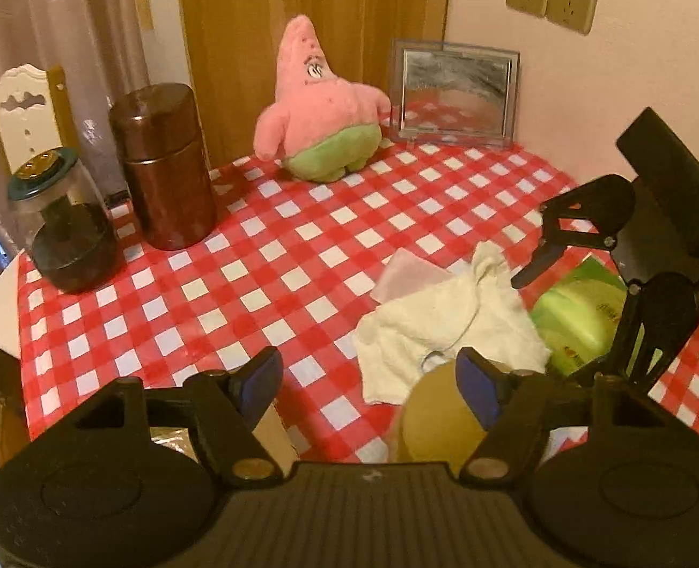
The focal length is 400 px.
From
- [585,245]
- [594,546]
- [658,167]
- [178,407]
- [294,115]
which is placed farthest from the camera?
[294,115]

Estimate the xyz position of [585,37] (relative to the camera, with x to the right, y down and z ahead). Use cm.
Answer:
(35.9, -37.3, 44.6)

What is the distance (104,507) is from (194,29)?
22.63 inches

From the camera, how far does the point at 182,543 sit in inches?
1.63

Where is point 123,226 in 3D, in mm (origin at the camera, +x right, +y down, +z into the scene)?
(-332, -79, 515)

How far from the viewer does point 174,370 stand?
37.7 centimetres

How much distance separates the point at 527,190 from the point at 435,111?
20.2 cm

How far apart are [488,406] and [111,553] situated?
9.8cm

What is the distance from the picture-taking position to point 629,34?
0.38m

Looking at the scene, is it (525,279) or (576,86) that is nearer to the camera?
(525,279)

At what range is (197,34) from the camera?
44.6 cm

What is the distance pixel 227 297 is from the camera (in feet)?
1.45

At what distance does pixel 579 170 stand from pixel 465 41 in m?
0.33

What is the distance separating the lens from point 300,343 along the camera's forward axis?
1.331ft

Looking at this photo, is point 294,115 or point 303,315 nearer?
point 303,315

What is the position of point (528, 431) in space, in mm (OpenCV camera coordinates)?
(34, 29, 69)

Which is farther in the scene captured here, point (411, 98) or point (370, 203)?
point (411, 98)

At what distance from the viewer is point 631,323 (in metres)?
0.21

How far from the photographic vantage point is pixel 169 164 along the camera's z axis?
41.4cm

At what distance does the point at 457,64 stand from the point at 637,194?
1.512 ft

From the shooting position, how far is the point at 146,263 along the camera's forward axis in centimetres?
47.1

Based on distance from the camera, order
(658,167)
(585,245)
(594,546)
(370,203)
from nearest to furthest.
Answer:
(594,546) → (658,167) → (585,245) → (370,203)

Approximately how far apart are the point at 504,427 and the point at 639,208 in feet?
0.75
